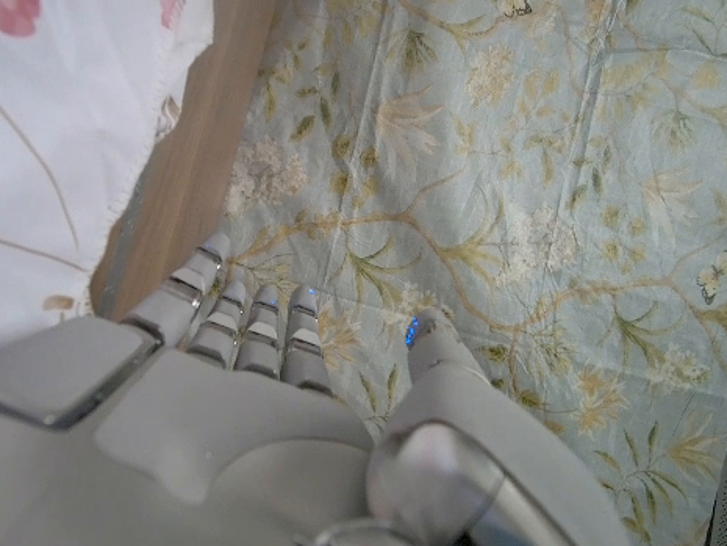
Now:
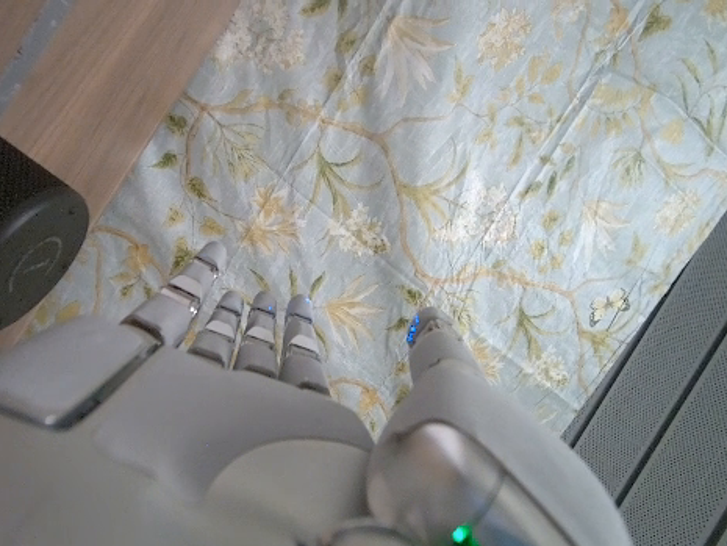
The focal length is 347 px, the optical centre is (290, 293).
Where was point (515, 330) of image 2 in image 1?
[622, 343]
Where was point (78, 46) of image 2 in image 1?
[128, 306]
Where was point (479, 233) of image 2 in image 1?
[541, 261]
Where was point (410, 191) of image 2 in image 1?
[454, 252]
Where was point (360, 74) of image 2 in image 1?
[364, 167]
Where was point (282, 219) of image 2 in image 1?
[336, 330]
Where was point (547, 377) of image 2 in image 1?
[683, 378]
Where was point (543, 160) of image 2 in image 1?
[577, 163]
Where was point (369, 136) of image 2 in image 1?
[393, 218]
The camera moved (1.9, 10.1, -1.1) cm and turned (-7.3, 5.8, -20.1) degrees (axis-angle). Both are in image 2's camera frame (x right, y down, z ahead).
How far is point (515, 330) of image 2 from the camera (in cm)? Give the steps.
In image 1: (622, 343)
Lens distortion: small
Corrected for the turn = (622, 343) rotated by (7.3, -5.8, 20.1) degrees = (528, 390)
Parallax in y = 390 - 330 = 60 px
Pixels from centre = 390 - 293 = 97 px
Depth = (focal length × move down - pixels from centre × move ahead) / parallax = (347 × 10.1 - 97 × (-1.1)) / 60 = (3504.7 - (-106.7)) / 60 = 3611.4 / 60 = 60.2 cm
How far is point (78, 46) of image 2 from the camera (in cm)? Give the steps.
In image 1: (128, 306)
Lens distortion: small, but non-square pixels can throw off triangulation
Depth ≈ 26.3 cm
